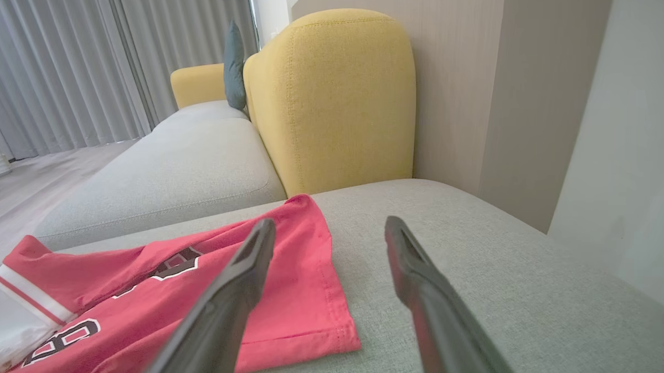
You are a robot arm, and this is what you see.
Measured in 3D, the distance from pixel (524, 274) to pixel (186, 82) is 290.5 cm.
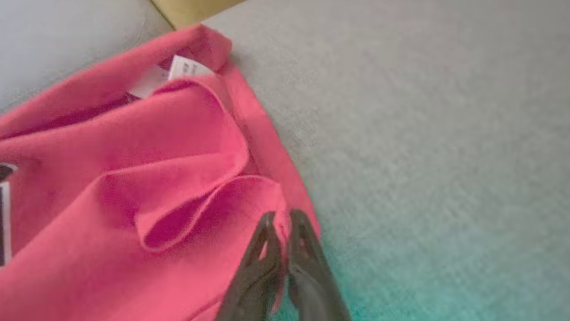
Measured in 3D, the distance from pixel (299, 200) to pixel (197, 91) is 7.1 cm.
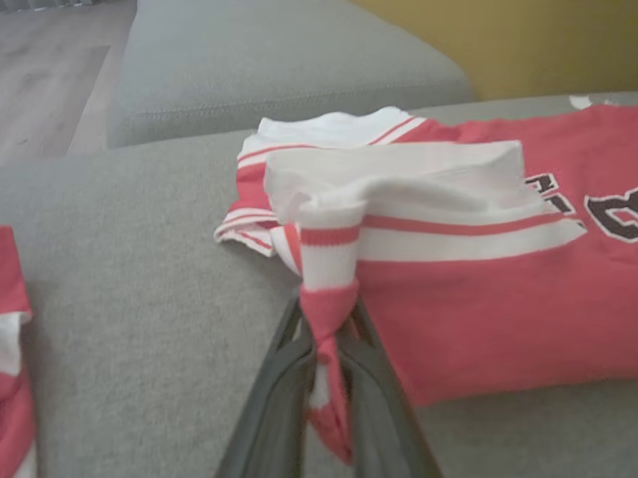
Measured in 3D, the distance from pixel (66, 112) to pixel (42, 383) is 146.2 cm.
